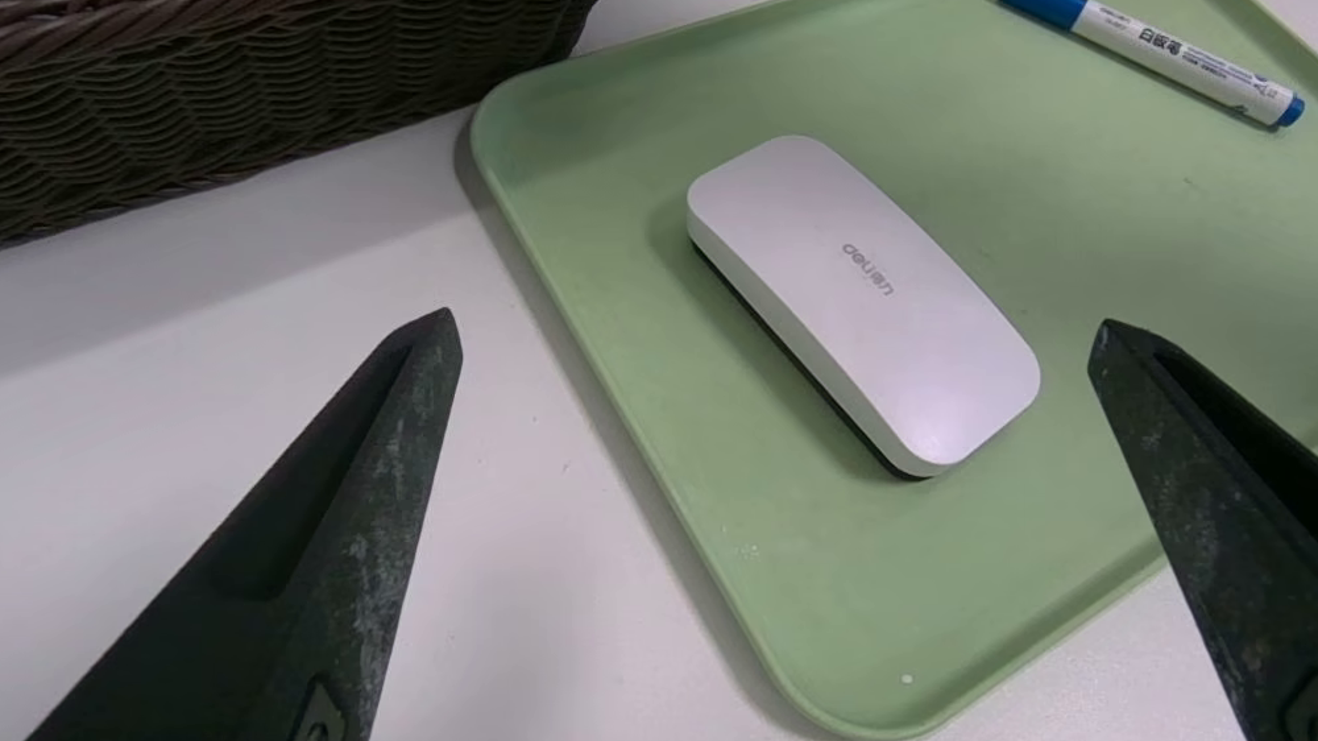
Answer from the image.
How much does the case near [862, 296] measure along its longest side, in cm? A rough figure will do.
About 13 cm
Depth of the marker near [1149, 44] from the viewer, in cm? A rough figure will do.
About 38 cm
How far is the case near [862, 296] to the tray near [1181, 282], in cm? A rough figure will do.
About 15 cm
